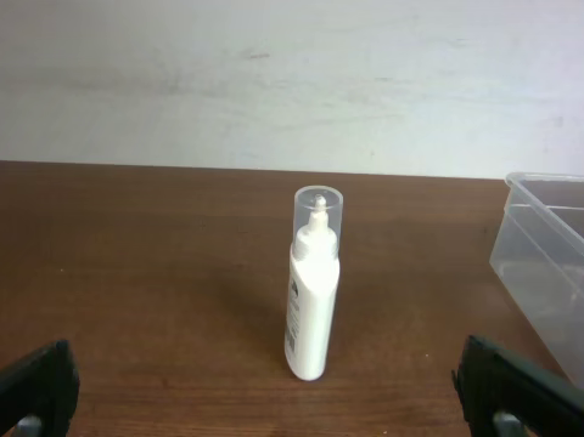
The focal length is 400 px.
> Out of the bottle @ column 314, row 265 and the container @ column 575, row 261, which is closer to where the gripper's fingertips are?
The bottle
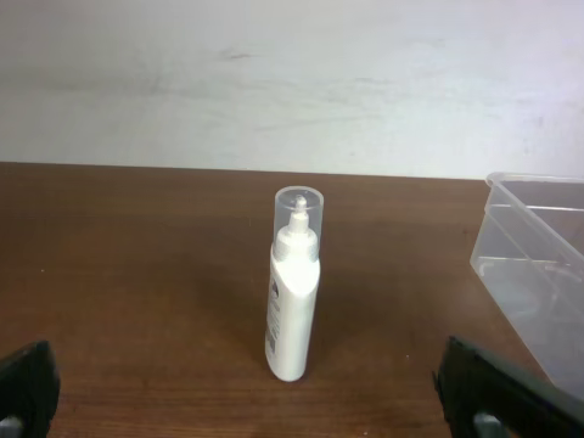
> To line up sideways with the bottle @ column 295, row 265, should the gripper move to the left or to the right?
Right
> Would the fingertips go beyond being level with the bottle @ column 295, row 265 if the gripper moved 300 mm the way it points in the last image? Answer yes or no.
Yes
